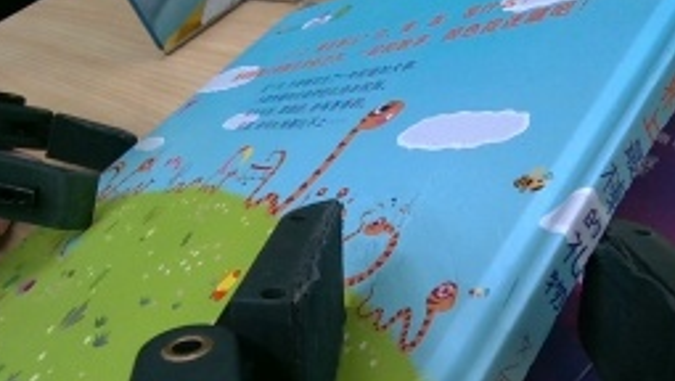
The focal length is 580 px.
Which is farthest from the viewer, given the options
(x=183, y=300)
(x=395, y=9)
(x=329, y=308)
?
(x=395, y=9)

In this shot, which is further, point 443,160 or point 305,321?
point 443,160

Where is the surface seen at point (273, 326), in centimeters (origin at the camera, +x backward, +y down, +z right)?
(-7.3, 1.7, -0.8)

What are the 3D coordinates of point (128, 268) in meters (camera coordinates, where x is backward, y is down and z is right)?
(-0.195, 0.026, -0.067)

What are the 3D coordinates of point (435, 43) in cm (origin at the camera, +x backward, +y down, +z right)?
(-18.7, -4.7, 3.2)

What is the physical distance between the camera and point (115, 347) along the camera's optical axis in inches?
6.36

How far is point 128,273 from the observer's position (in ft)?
0.628

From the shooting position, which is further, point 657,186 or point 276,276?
point 657,186

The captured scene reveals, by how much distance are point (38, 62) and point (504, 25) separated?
0.397 m

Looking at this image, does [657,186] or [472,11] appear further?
[472,11]

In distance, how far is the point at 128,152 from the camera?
30.6 cm

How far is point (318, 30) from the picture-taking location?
27.4cm

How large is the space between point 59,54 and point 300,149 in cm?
34.6

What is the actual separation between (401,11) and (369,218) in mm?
132

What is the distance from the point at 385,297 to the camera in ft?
0.317

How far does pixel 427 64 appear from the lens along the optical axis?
0.179m

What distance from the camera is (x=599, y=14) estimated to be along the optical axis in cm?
13.5

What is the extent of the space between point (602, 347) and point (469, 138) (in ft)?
0.177

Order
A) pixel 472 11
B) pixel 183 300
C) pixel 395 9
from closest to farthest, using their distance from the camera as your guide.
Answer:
pixel 183 300 → pixel 472 11 → pixel 395 9

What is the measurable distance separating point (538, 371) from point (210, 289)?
85mm

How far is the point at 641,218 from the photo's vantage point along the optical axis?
0.158 meters

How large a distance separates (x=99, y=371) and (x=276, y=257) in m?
0.095

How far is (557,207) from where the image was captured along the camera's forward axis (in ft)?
0.288
